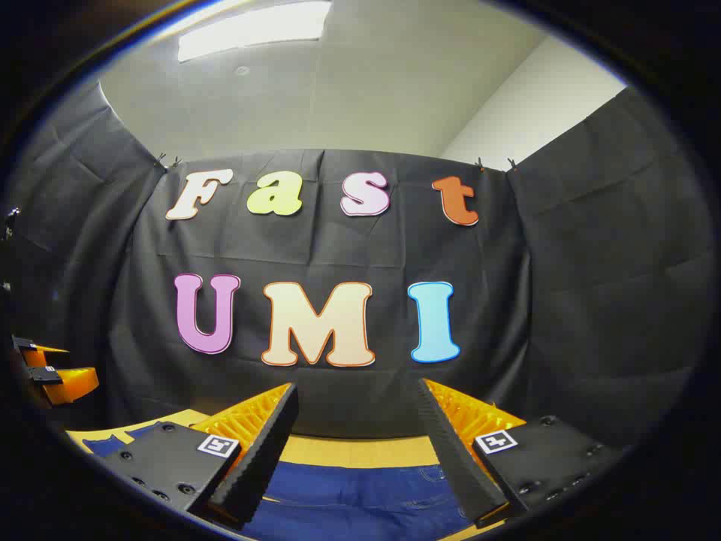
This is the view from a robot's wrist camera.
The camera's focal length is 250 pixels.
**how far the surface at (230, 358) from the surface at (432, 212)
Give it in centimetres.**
100.5 cm.

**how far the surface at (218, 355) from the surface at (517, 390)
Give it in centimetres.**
118.4 cm.

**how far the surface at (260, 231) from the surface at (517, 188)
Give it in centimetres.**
130.3 cm.

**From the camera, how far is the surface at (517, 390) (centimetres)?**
72.8 cm.

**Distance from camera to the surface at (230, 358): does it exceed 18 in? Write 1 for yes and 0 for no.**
1

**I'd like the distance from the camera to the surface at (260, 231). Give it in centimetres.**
83.2 cm.

